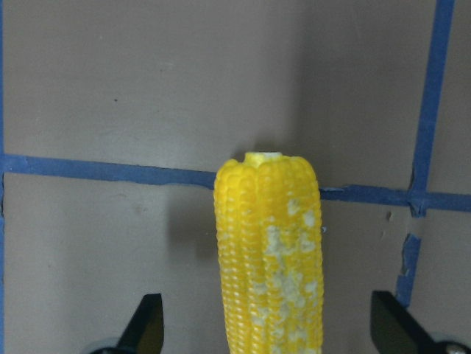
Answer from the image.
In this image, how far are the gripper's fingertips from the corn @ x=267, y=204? My estimate: 47 mm.
